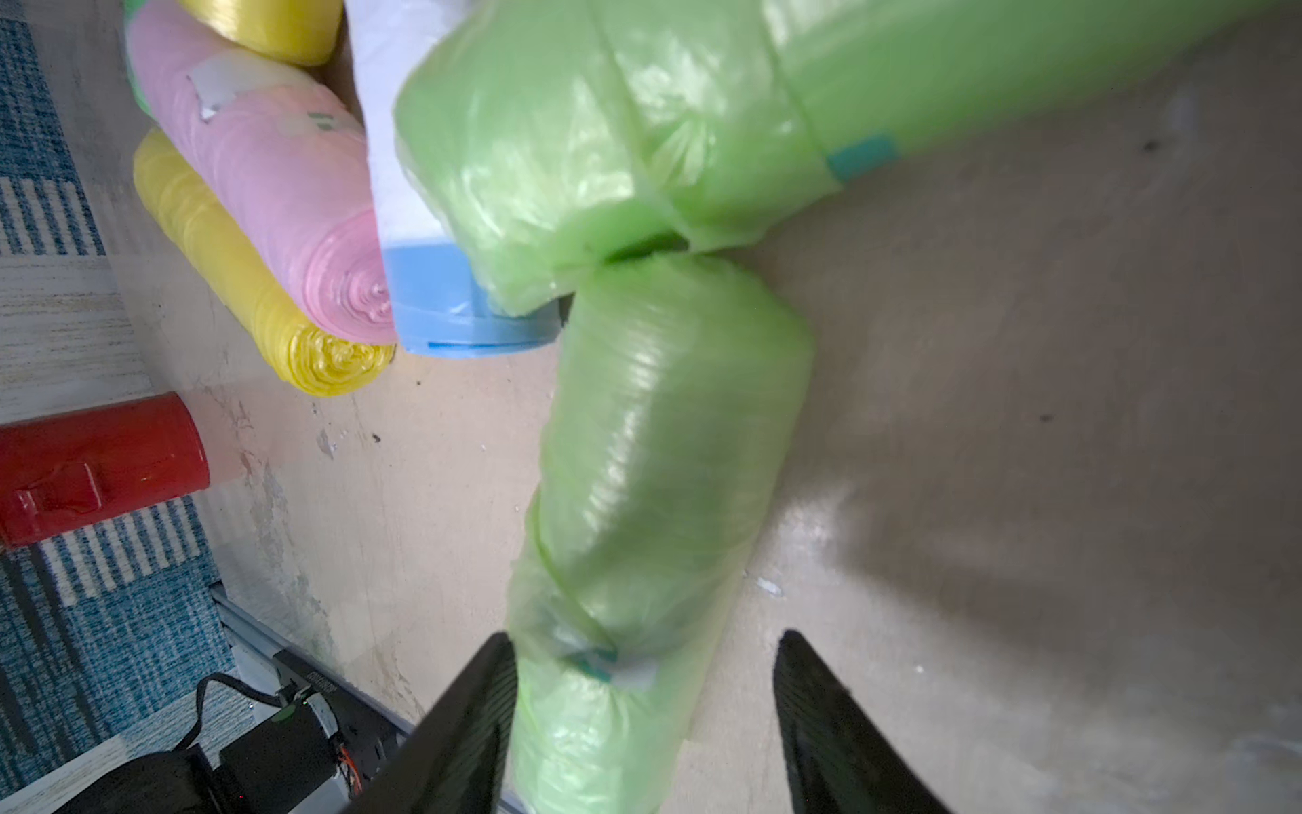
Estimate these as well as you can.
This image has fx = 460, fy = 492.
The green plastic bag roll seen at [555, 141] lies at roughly 7cm from the camera.
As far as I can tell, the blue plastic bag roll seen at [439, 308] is 11cm from the camera.
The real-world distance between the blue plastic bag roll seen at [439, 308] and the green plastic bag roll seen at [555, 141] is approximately 6cm.
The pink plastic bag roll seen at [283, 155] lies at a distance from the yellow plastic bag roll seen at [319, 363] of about 7cm.
